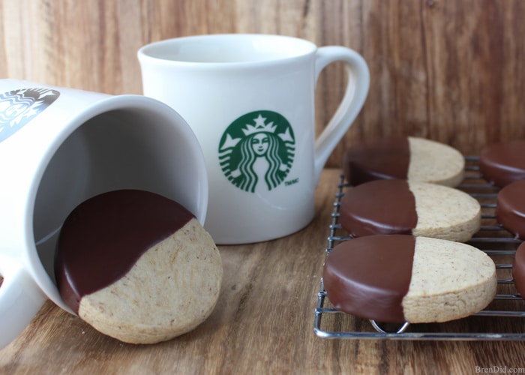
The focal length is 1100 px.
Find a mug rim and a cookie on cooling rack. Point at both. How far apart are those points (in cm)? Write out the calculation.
Mug rim: at (57, 144), depth ≈ 44.2 cm
Cookie on cooling rack: at (408, 278), depth ≈ 45.3 cm
Difference in the image plane ≈ 15.3 cm
Depth difference = 45.3 − 44.2 = 1.1 cm
Total distance = √(difference in the image plane² + depth difference²) = √(15.3² + 1.1²) = 15.3 cm
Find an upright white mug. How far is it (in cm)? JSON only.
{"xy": [255, 122], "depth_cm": 54.4}
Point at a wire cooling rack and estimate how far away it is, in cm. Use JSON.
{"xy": [457, 329], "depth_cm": 47.2}
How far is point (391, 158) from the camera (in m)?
0.62
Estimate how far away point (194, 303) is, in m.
0.47
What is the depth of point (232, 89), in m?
0.54
